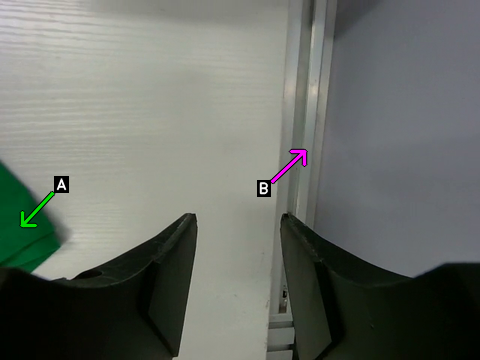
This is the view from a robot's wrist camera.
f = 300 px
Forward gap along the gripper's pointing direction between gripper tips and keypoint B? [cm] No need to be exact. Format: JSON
{"answer_cm": 11}
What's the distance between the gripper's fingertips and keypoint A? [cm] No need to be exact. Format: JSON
{"answer_cm": 17}
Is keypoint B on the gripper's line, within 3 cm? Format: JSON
{"answer": false}
